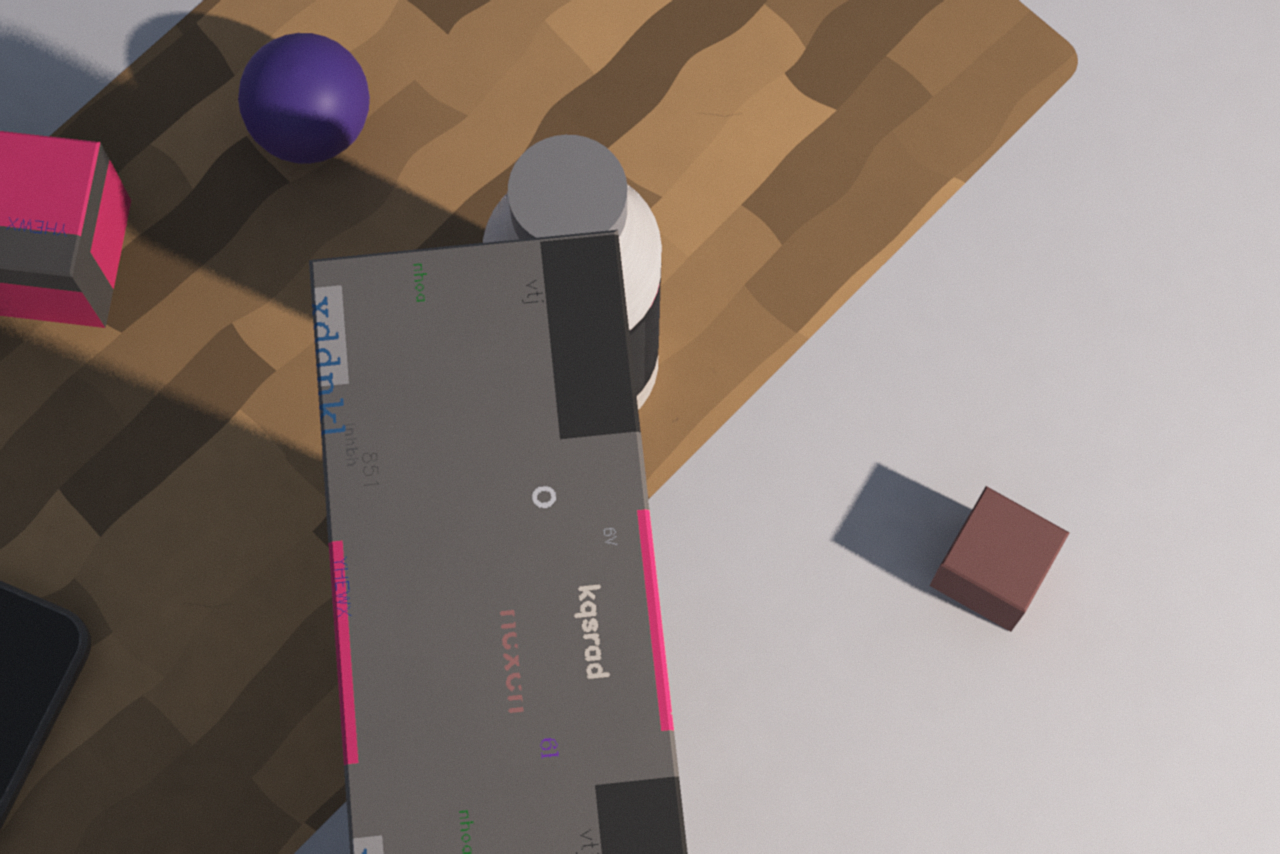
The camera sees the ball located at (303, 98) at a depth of 27.3 inches.
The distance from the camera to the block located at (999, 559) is 26.1 inches.
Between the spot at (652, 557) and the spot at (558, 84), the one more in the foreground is the spot at (652, 557).
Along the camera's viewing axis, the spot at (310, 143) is 27.6 inches out.
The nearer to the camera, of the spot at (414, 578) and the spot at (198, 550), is the spot at (414, 578).
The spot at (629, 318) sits 24.4 inches from the camera.
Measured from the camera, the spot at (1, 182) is 26.6 inches away.
